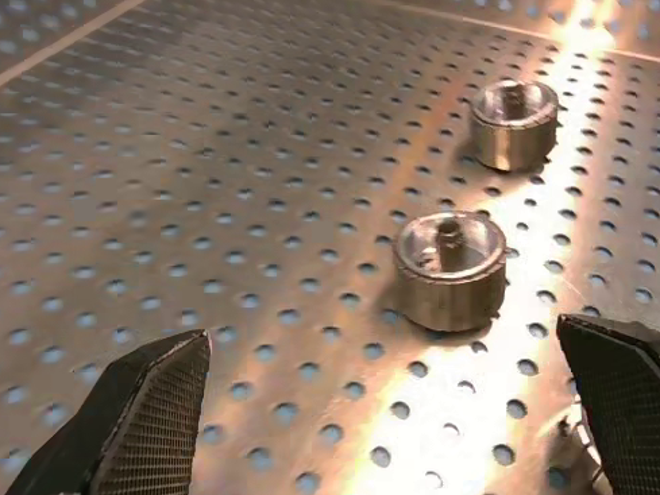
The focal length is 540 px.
the spot at pixel (x=605, y=440) vs the spot at pixel (x=119, y=219) farther:
the spot at pixel (x=119, y=219)
camera depth of the spot at pixel (x=80, y=23):
0.393 m
the spot at pixel (x=605, y=440) to the spot at pixel (x=629, y=368) straight line:
0.015 m
